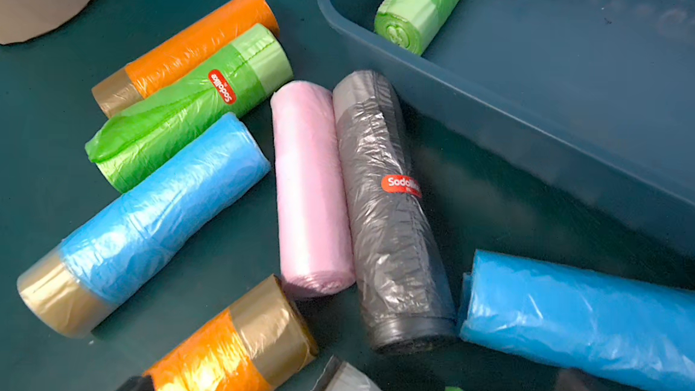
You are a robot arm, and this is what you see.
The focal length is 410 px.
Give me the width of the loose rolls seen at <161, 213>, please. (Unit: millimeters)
Maybe 47 millimeters.
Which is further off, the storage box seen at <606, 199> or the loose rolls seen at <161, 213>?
The loose rolls, I'd say.
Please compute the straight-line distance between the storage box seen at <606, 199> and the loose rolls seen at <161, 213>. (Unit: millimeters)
~250 millimeters
